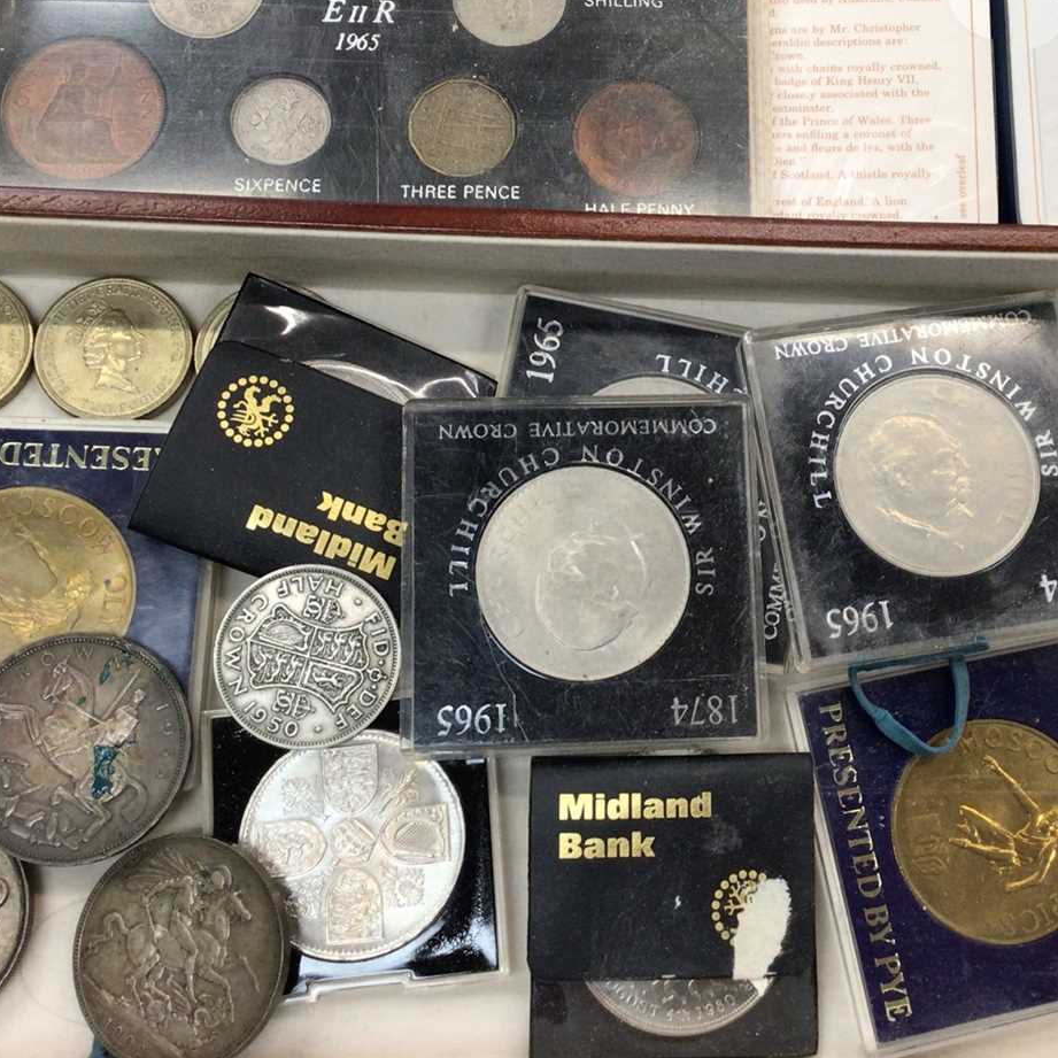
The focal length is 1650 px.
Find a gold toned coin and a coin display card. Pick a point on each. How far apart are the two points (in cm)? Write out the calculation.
Gold toned coin: at (998, 833), depth ≈ 29.7 cm
Coin display card: at (936, 479), depth ≈ 30.2 cm
Offset in the image plane ≈ 6.4 cm
Depth offset = 30.2 - 29.7 = 0.5 cm
Straight-line distance = √(offset in the image plane² + depth offset²) = √(6.4² + 0.5²) = 6.4 cm
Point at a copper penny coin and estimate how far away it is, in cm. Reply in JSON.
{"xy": [84, 109], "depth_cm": 31.4}
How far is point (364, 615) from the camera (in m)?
0.292
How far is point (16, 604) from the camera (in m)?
0.296
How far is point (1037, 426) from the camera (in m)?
0.305
